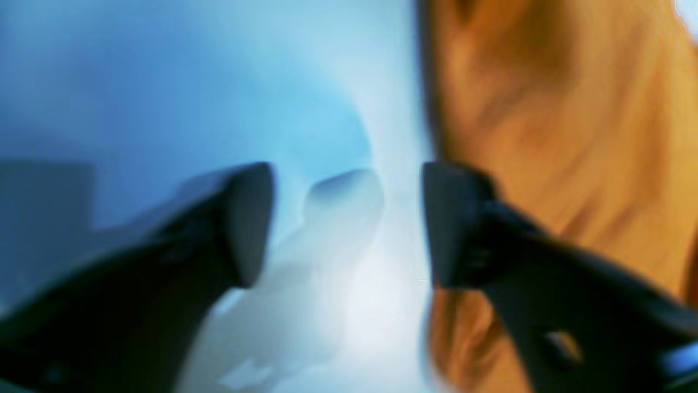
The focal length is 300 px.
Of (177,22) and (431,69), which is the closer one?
(177,22)

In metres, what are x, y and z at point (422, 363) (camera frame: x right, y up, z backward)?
(0.034, -0.083, -0.150)

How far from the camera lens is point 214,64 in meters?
0.103

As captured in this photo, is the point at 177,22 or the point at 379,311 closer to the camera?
the point at 177,22

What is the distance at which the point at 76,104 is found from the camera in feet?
0.293

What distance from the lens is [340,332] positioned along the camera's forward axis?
0.431 ft

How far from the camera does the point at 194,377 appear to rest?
110 mm

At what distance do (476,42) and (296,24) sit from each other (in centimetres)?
9.0

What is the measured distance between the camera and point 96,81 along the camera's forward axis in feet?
0.298

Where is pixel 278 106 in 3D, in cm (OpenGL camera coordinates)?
(-2.9, 3.6, -11.3)

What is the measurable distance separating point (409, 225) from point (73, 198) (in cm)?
12.4

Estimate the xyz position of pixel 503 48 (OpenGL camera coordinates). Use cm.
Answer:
(7.7, 7.8, -15.3)

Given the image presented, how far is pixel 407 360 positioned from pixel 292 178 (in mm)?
105

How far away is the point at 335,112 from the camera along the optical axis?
122 millimetres

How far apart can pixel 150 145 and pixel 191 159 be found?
0.042 ft

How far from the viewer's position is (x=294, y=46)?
113mm

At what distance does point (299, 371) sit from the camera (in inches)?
4.96

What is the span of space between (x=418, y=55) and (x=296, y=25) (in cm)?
5.5

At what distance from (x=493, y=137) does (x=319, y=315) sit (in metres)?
0.126

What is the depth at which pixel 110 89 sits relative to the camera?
0.093 metres
